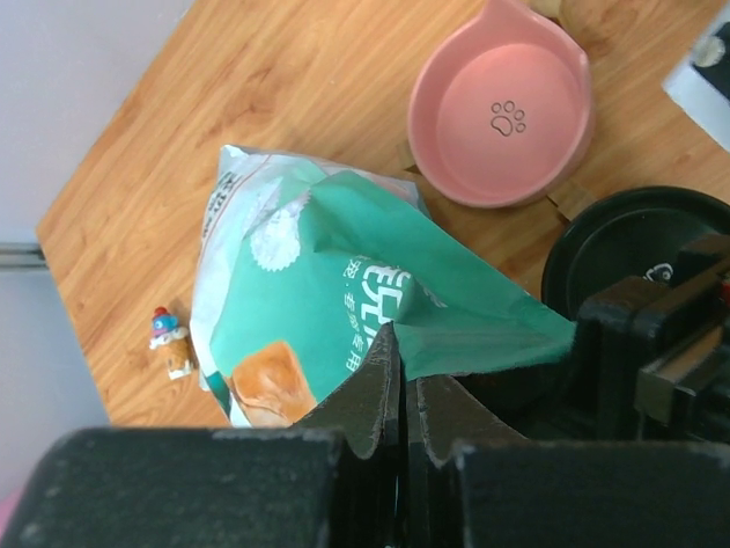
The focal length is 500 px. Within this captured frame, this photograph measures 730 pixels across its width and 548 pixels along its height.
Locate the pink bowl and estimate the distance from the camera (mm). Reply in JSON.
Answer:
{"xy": [487, 159], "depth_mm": 356}

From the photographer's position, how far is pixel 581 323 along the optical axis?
10.5cm

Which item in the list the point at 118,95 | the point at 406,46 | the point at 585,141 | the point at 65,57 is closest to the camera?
the point at 585,141

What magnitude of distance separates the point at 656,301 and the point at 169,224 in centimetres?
57.4

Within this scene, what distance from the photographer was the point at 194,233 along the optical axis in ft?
1.867

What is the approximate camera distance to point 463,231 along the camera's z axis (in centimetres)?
39.3

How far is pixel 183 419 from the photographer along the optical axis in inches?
23.29

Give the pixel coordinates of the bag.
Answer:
[325, 263]

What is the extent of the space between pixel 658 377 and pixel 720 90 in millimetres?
56

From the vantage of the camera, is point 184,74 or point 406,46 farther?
point 184,74

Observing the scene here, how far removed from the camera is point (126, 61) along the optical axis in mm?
590

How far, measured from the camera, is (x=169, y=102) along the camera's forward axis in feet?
1.925

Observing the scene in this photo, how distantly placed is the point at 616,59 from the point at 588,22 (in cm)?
3.5

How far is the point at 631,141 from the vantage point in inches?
12.80

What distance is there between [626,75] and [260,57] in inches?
13.58

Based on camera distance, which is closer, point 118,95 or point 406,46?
point 406,46

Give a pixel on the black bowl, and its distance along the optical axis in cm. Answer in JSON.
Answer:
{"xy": [632, 228], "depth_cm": 30.4}

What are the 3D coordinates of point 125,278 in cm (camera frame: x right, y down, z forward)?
(-29.4, 0.6, 64.2)

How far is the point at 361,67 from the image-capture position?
1.454 ft

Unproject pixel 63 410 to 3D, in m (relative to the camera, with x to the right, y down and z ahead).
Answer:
(-0.401, 0.183, 0.696)
